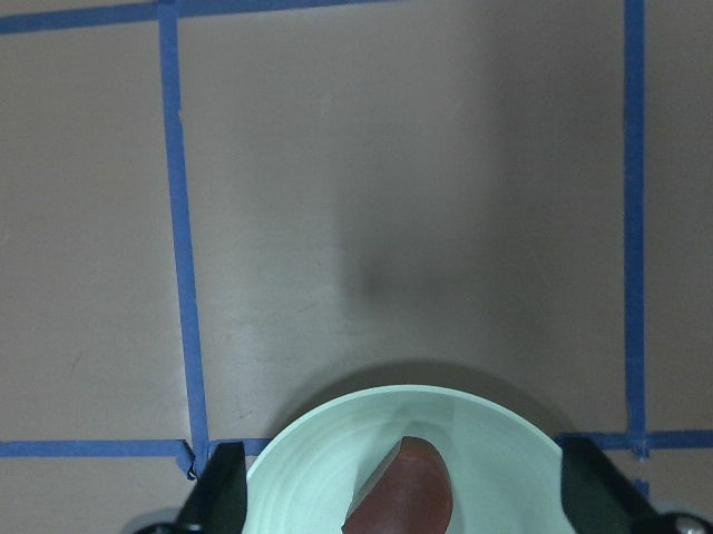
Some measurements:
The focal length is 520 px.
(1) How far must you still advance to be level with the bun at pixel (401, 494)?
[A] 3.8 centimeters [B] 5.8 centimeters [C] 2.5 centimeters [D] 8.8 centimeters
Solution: [B] 5.8 centimeters
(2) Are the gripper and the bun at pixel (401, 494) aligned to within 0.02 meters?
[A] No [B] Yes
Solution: [A] No
